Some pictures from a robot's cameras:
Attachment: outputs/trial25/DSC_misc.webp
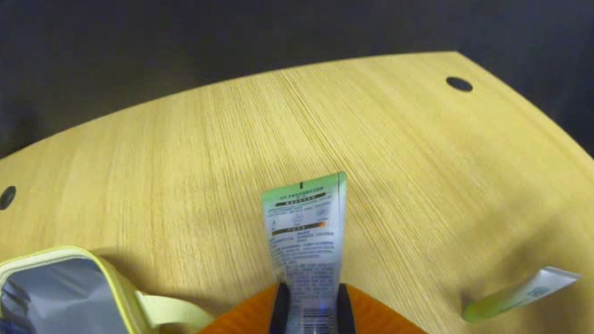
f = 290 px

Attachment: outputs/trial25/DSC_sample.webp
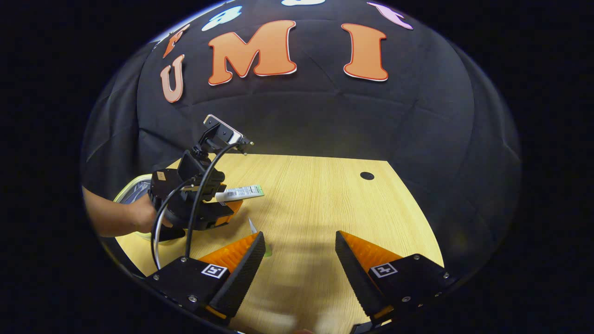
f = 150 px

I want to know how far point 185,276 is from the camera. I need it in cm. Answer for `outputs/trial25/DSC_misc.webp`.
23.4 centimetres
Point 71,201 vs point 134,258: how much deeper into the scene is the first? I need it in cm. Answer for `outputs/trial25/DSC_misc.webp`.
5.5 centimetres
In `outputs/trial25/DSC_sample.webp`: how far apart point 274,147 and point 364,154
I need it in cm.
38.5 centimetres
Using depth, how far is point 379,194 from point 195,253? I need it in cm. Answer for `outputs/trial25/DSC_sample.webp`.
54.8 centimetres
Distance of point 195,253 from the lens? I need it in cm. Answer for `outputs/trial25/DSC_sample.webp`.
24.4 centimetres
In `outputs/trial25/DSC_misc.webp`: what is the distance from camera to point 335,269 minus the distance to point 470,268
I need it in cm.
-8.3 centimetres
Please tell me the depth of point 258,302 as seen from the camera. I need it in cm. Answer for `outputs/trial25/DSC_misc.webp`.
12.3 centimetres
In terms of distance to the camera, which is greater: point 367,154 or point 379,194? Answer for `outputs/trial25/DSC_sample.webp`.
point 367,154
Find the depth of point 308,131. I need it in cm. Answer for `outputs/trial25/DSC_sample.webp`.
55.7 centimetres
